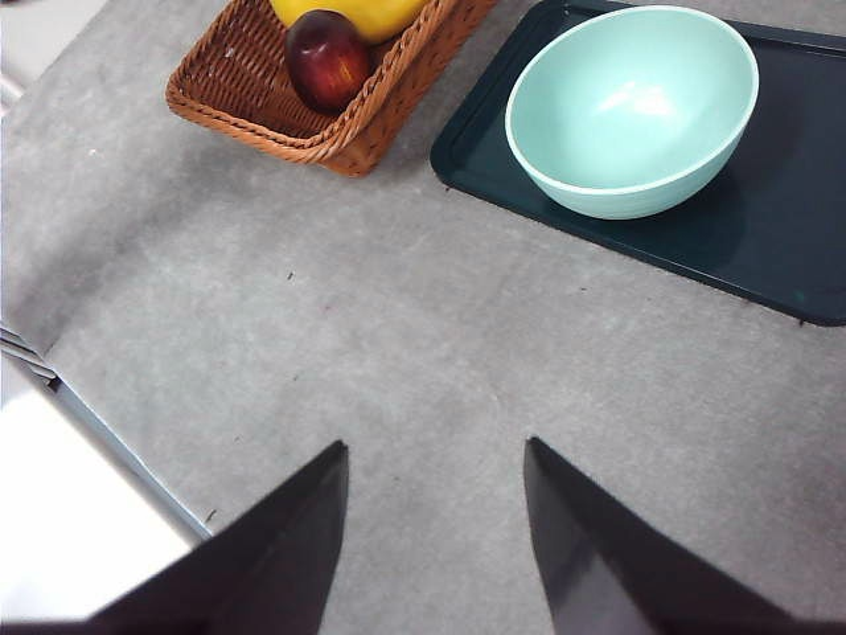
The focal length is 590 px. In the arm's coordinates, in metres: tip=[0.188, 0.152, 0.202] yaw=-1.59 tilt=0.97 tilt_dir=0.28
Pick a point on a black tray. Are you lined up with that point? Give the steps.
Black tray: at (759, 237)
Where the gripper would land if it went straight down: (591, 574)
Gap right in the picture ≈ 0.105 m
Gap up in the picture ≈ 0.153 m
Picture right, in the arm's axes = (cos(yaw), sin(yaw)) = (cos(-1.59), sin(-1.59)) = (-0.019, -1.000)
Picture up, in the arm's axes = (-sin(yaw), cos(yaw)) = (1.000, -0.019)
Move = gap right × picture right + gap up × picture up = 0.105 × (-0.019, -1.000) + 0.153 × (1.000, -0.019) = (0.151, -0.108) m
Target = tip + move = (0.188, 0.152) + (0.151, -0.108) = (0.339, 0.044) m
Length of the move = √(0.151² + (-0.108)²) = 0.186 m
Lined up (within 0.02 m)? 0.186 ≥ 0.02, so no
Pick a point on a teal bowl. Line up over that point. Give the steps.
Teal bowl: at (632, 106)
Where the gripper would land if it went straight down: (591, 574)
Gap right in the picture ≈ 0.061 m
Gap up in the picture ≈ 0.256 m
Picture right, in the arm's axes = (cos(yaw), sin(yaw)) = (cos(-1.59), sin(-1.59)) = (-0.019, -1.000)
Picture up, in the arm's axes = (-sin(yaw), cos(yaw)) = (1.000, -0.019)
Move = gap right × picture right + gap up × picture up = 0.061 × (-0.019, -1.000) + 0.256 × (1.000, -0.019) = (0.255, -0.066) m
Target = tip + move = (0.188, 0.152) + (0.255, -0.066) = (0.443, 0.086) m
Length of the move = √(0.255² + (-0.066)²) = 0.263 m
Lined up before the move (within 0.02 m)? 0.263 ≥ 0.02, so no
